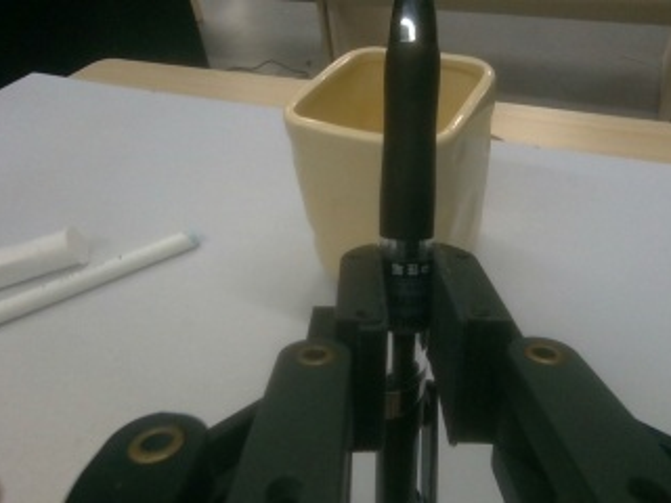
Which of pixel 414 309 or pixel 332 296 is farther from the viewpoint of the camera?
pixel 332 296

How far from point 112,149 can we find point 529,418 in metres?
0.450

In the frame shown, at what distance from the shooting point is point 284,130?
1.359 ft

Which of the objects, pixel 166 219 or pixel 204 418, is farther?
pixel 166 219

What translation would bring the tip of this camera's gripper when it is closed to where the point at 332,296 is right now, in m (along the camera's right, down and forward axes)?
(-0.018, 0.020, 0.162)

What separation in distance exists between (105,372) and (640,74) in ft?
7.086

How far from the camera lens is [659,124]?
0.387 meters

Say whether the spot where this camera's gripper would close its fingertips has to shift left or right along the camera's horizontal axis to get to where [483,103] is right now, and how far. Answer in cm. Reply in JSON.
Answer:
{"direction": "right", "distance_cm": 5.0}

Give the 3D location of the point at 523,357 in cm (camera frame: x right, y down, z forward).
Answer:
(2.8, 1.6, 6.7)

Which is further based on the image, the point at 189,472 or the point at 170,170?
the point at 170,170

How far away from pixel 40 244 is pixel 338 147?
0.229m

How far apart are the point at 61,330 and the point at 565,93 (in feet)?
6.196

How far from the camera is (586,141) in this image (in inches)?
15.00

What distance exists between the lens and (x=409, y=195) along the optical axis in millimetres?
92

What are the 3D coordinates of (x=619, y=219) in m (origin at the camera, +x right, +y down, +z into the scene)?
(0.187, -0.021, 0.287)

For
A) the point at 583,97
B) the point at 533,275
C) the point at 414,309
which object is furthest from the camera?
the point at 583,97

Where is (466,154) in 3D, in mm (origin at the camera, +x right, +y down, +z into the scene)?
(57, -42, 194)

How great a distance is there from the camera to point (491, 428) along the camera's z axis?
0.075 meters

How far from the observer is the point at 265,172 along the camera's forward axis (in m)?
0.373

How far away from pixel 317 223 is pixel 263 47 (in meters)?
2.223

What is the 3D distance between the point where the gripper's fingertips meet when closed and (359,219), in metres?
0.111

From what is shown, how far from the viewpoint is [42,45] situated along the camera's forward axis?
118.0 centimetres

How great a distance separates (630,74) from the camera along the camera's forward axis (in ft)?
5.763

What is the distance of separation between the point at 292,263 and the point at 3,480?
0.180 metres

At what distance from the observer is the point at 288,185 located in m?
0.357

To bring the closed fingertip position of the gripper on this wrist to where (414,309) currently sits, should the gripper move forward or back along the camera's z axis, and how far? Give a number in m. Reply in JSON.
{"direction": "back", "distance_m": 0.018}

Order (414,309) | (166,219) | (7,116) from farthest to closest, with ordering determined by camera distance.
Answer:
(7,116) → (166,219) → (414,309)
